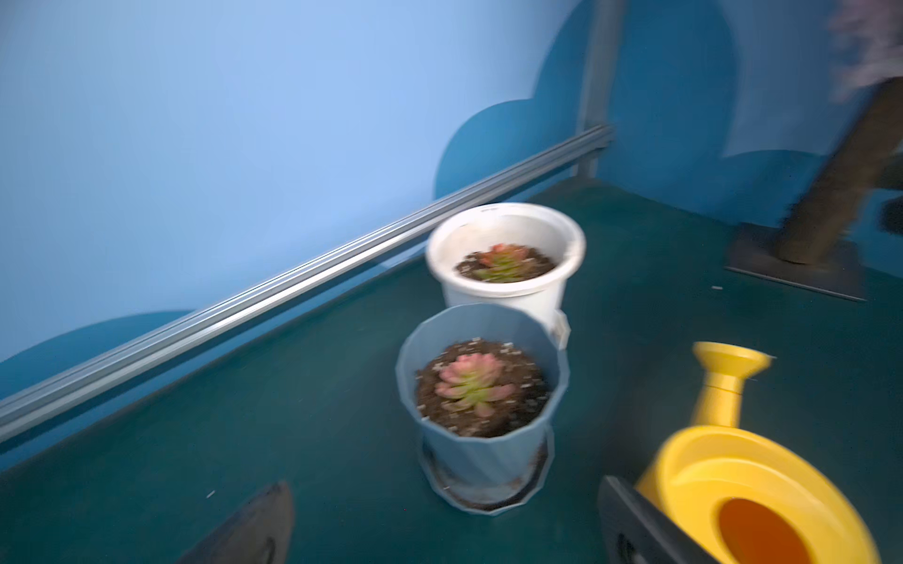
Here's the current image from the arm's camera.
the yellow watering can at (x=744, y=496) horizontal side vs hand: Right
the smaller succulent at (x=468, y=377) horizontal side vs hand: Right
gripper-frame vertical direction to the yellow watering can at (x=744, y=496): Down
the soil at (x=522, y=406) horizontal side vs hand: Right
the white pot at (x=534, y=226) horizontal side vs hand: Right
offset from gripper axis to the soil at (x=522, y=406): Right by 0.065 m, down by 0.105 m
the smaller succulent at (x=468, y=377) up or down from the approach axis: Down
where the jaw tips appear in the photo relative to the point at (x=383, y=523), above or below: Above
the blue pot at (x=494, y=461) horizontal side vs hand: Right
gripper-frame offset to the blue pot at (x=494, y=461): Right by 0.036 m, down by 0.116 m, forward by 0.099 m
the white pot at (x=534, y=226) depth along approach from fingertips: 0.313 m
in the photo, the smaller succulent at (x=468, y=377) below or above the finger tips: Above
